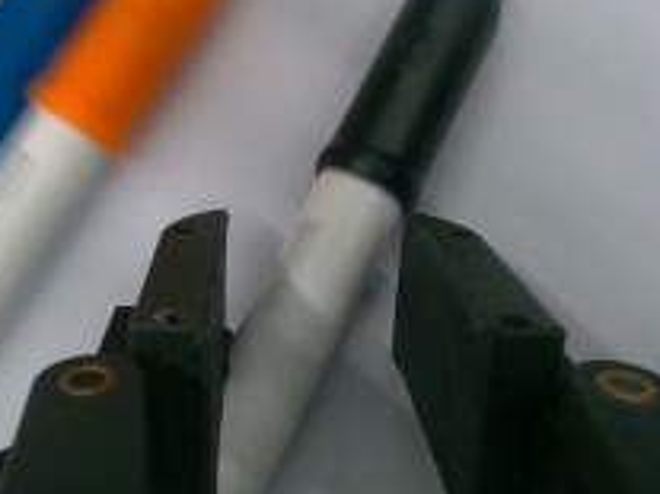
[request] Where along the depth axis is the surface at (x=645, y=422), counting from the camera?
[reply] 2.6 inches, roughly.
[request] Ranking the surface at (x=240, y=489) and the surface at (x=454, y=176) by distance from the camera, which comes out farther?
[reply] The surface at (x=454, y=176), I'd say.
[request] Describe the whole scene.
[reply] A close-up view shows two dark gripper jaws on either side of a white-bodied marker with a black cap, lying on a pale surface. In the upper left is a blurry white marker with an orange cap, and something blue is partly visible in the corner.
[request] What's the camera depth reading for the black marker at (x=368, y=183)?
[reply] 4.4 inches or so.
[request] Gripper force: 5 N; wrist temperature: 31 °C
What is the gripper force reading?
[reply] 5 N
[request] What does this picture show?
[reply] A dark gripper is positioned around a white marker with a black cap, with other markers off to the upper left.
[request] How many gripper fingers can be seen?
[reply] Two
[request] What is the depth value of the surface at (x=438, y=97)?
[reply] Approximately 4.5 inches.
